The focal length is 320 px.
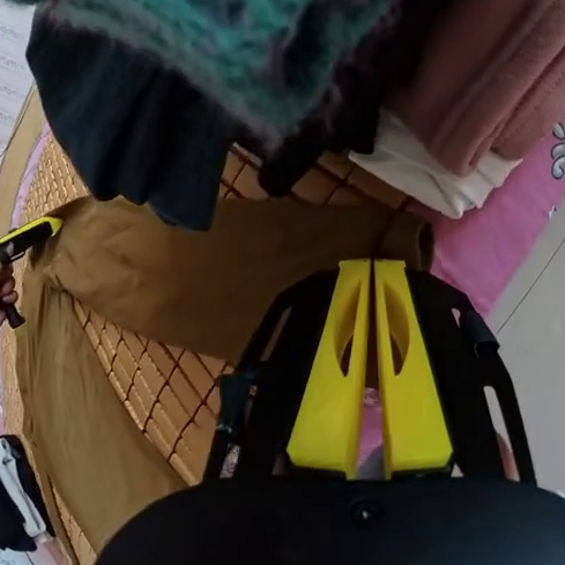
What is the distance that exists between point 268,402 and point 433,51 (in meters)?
0.118

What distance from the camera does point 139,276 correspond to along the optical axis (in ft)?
0.864

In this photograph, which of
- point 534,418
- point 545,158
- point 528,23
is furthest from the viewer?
point 534,418

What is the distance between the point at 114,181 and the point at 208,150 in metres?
0.034

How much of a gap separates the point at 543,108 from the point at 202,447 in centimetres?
27.7

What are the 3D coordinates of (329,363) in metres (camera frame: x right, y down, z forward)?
(0.011, 0.020, 0.078)

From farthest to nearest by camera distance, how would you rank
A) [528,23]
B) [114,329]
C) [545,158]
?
[114,329]
[545,158]
[528,23]

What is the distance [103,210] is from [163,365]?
0.567 feet

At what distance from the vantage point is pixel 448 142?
91 mm

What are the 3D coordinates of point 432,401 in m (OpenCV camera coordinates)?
(0.032, 0.027, 0.063)

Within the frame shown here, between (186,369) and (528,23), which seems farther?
(186,369)

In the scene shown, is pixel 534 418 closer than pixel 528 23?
No

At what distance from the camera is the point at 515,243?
0.429ft

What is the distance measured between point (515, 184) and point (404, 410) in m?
0.125

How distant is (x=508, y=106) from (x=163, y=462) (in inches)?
12.68

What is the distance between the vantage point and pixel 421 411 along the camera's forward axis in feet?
0.204

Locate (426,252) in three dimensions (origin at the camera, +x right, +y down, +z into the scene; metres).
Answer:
(0.066, -0.014, 0.137)

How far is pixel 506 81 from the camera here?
0.228 ft

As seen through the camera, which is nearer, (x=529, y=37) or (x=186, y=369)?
(x=529, y=37)

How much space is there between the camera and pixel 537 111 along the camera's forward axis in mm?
78

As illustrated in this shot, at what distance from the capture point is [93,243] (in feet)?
1.052

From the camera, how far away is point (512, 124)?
0.083m

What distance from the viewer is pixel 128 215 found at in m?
0.280
